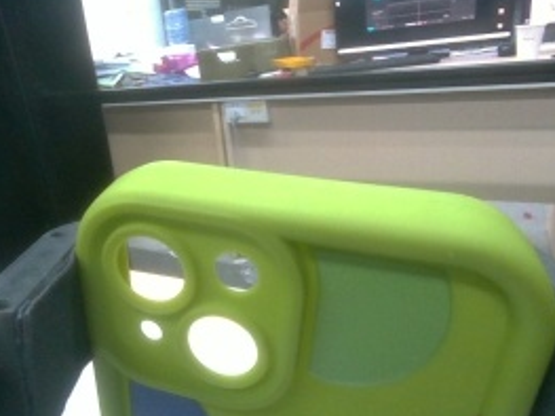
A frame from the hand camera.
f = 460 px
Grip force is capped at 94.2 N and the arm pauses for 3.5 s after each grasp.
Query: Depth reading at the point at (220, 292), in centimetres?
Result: 7.8
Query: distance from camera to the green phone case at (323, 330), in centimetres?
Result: 7.7
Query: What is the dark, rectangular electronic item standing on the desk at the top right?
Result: A computer monitor
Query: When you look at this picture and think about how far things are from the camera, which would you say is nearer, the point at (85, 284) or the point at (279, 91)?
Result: point at (85, 284)
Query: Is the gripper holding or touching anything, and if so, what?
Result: A dark gripper jaw at the left appears to be against the side of a lime green phone case.
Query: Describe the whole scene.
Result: A lime green phone case with round camera cutouts fills the foreground, next to a dark gripper part on the left. Behind it is a beige panel below a cluttered desk, which holds a monitor, boxes and other items.
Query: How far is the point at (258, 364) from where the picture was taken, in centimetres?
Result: 7.9
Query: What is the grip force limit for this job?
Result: 94.2 N
